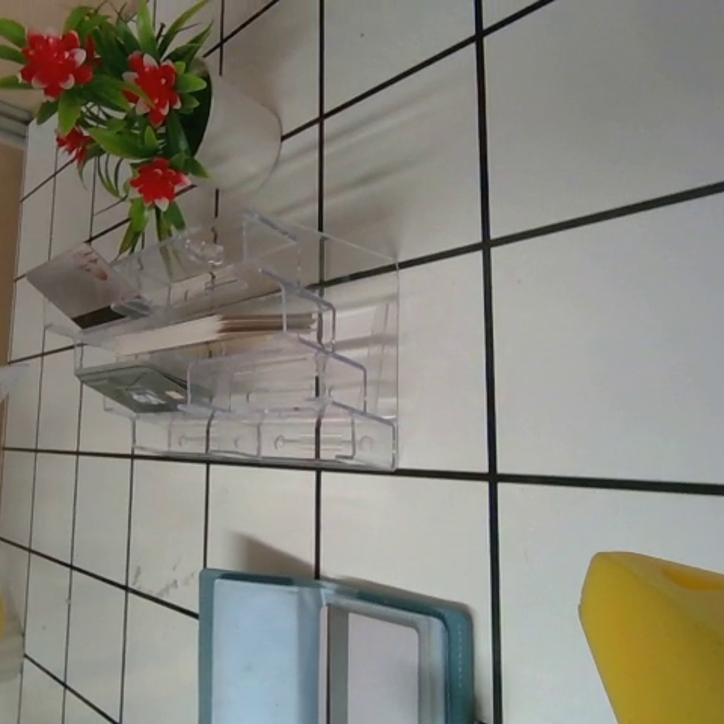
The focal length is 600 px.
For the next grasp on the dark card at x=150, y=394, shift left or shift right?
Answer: left
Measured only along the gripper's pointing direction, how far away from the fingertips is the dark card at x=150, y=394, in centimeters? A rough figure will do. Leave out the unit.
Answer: 24
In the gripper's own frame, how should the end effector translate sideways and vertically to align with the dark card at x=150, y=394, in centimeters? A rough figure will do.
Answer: 8 left; 10 down
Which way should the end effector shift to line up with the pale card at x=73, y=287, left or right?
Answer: left
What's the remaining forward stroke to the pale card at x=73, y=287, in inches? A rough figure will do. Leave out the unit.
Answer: 10
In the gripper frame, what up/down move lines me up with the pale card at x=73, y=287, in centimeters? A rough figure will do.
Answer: 4 down
